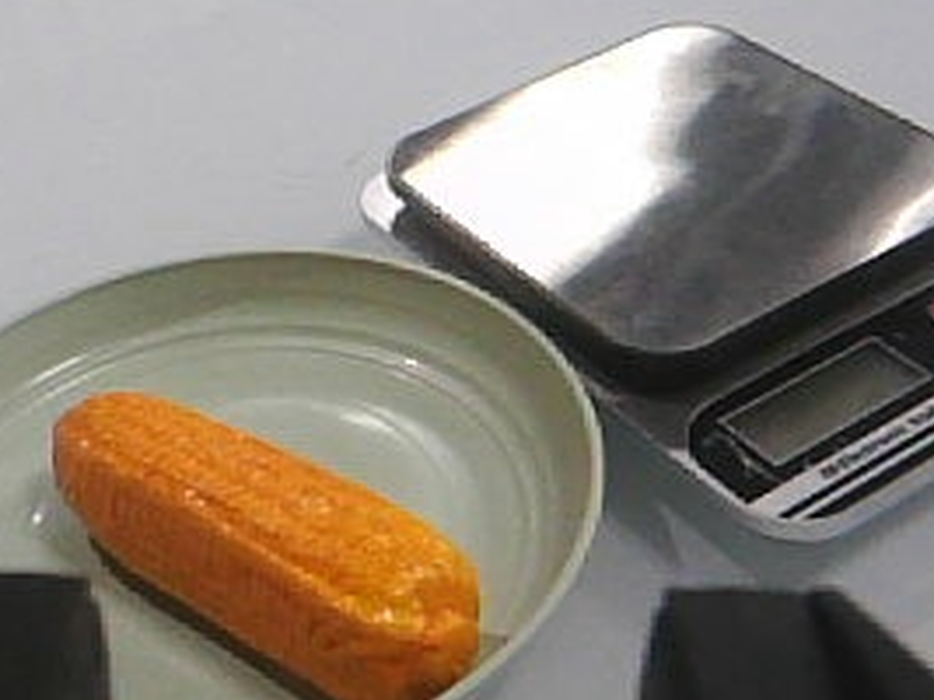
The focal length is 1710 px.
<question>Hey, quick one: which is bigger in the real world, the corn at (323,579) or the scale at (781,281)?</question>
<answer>The scale</answer>
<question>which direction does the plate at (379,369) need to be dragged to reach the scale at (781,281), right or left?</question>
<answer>Right</answer>
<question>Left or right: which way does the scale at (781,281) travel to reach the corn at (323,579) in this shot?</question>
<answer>Left</answer>
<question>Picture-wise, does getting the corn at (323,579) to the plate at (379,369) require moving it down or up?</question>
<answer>Up</answer>
